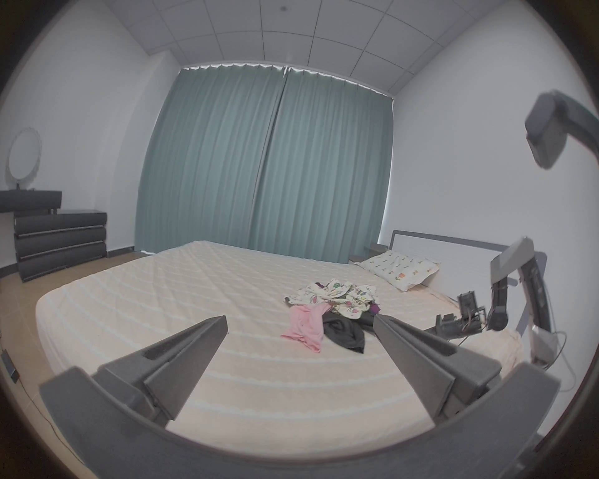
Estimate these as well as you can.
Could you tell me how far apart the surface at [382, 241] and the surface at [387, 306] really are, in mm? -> My estimate is 1343 mm.
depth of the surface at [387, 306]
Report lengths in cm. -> That's 74.0 cm.
